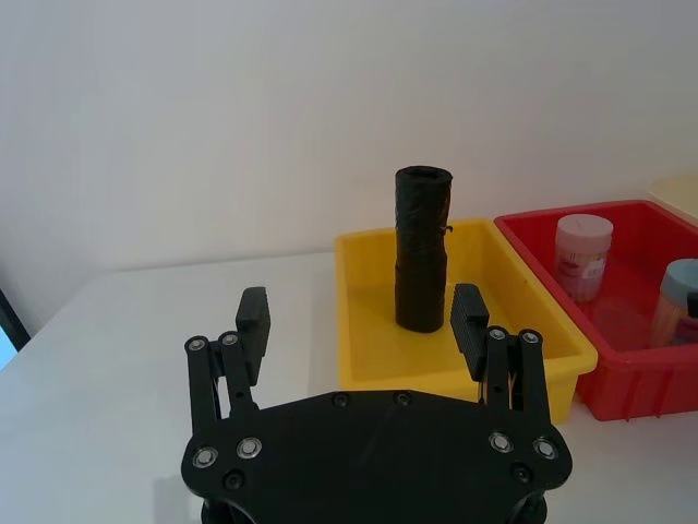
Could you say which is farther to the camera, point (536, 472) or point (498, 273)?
point (498, 273)

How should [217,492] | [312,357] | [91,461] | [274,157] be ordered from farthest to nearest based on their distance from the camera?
[274,157] → [312,357] → [91,461] → [217,492]

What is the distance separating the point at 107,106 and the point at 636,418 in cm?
59.1

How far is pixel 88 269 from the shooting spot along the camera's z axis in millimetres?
548

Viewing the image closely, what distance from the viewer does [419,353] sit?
40.5 centimetres

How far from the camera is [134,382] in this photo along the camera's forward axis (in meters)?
0.406

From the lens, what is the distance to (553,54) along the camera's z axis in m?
0.483

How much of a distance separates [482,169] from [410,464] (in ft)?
1.629

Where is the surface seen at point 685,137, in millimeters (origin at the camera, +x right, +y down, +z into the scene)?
(441, -165, 555)

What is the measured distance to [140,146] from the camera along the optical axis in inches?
19.40

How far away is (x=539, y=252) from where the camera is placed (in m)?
0.487

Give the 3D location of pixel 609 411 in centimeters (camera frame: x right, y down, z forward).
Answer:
(19.8, 11.2, 32.2)

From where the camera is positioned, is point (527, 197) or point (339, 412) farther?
point (527, 197)

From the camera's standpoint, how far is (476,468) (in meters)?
0.095

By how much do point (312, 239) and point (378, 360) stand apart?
0.218 metres

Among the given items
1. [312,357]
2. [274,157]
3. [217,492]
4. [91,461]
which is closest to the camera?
[217,492]

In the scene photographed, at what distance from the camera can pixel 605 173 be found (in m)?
0.561

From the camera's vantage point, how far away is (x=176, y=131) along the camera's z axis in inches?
19.19

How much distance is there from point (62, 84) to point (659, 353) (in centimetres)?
60.2

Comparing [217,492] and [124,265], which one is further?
[124,265]

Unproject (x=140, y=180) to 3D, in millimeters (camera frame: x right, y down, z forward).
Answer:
(-248, -99, 510)

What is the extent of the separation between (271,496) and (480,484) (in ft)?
0.148

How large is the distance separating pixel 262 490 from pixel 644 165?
65.1 centimetres
